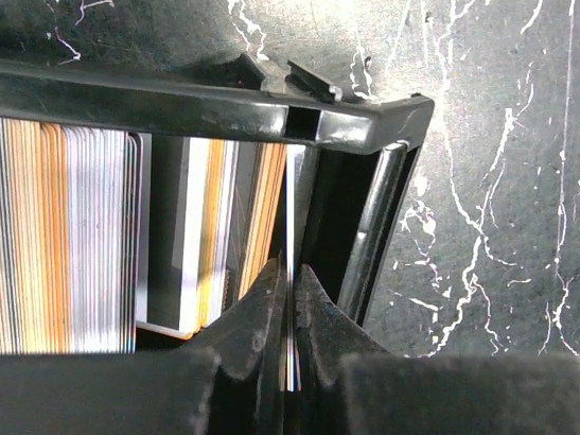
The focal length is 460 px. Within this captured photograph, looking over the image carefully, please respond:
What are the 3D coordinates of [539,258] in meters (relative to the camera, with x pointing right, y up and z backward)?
(0.127, -0.021, -0.231)

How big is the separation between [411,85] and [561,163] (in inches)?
3.44

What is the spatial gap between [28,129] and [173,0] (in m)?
0.065

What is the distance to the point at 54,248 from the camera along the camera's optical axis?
136 millimetres

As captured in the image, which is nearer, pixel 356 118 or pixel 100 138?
pixel 356 118

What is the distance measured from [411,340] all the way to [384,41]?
15.0 centimetres

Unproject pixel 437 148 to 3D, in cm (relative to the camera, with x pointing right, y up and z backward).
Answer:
(6.2, 2.9, -19.2)

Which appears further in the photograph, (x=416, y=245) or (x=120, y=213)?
(x=416, y=245)

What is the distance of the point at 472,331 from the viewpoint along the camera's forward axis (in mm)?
245

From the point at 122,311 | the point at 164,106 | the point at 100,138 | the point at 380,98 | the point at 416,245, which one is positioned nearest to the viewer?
the point at 164,106

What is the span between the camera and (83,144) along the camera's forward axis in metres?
0.125

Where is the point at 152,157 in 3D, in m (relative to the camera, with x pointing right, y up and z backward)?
(-0.042, 0.018, -0.141)

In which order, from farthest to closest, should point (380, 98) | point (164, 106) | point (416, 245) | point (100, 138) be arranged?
point (416, 245) > point (380, 98) > point (100, 138) > point (164, 106)

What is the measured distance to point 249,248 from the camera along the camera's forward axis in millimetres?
158

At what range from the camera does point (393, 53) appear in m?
0.171

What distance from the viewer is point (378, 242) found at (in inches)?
6.34

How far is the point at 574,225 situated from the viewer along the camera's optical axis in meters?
0.226

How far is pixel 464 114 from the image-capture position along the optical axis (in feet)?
0.616

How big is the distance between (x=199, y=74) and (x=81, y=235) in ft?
0.223

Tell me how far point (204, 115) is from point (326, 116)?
0.97 inches

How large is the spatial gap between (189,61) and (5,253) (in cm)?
8.4

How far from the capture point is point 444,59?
0.578ft

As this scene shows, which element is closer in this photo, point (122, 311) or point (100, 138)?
point (100, 138)
